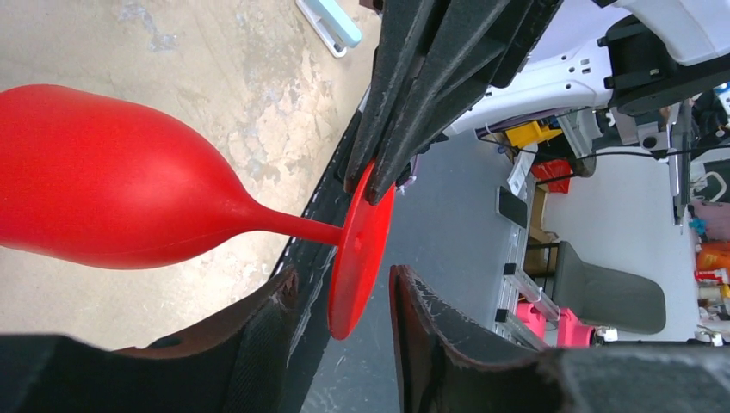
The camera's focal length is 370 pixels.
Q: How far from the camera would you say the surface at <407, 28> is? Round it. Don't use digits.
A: Eleven centimetres
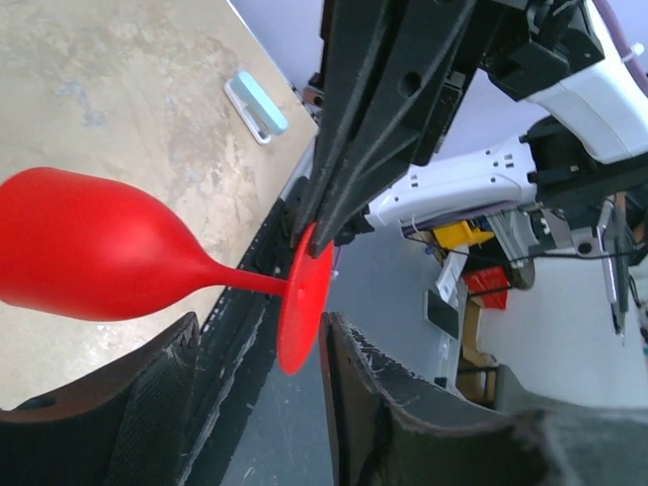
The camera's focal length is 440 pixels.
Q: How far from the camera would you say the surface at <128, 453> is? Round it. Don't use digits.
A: Seven centimetres
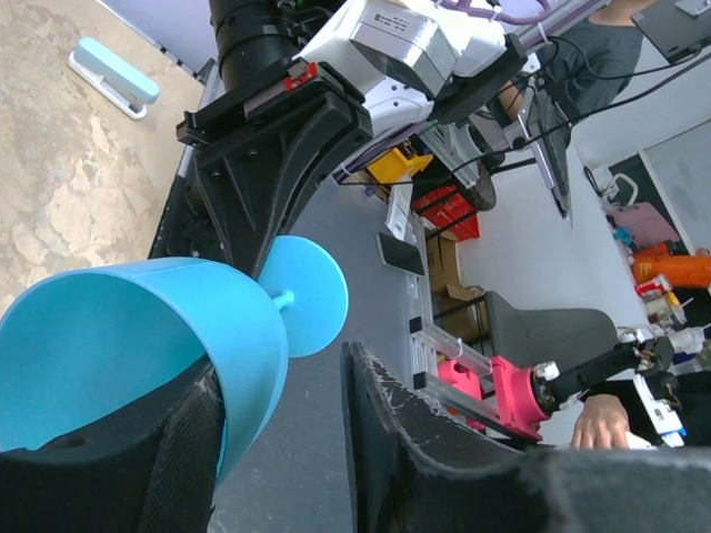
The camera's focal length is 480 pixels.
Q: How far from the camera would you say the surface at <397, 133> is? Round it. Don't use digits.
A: Eighty-five centimetres
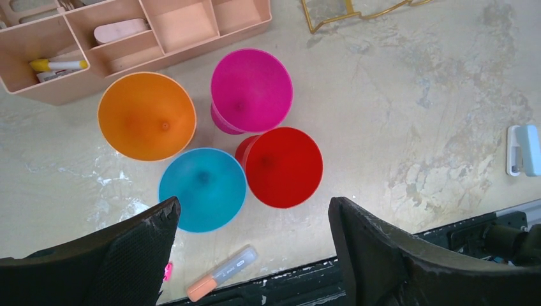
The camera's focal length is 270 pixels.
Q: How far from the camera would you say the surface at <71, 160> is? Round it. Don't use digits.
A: Thirty-eight centimetres
